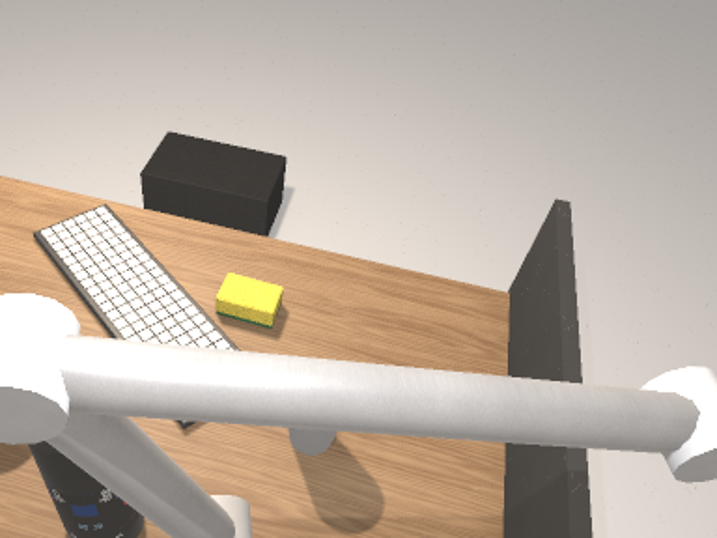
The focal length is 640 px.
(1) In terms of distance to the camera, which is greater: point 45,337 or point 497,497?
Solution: point 497,497
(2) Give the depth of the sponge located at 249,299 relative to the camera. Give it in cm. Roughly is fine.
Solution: 91 centimetres
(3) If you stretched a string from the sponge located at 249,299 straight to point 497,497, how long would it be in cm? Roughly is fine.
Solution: 42 centimetres
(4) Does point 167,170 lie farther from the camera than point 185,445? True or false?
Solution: true
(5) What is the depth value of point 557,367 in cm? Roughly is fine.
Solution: 75 centimetres
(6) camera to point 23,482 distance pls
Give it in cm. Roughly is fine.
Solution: 69 centimetres
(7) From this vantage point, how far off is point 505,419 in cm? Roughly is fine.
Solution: 40 centimetres
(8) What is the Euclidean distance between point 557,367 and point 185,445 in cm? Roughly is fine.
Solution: 45 centimetres
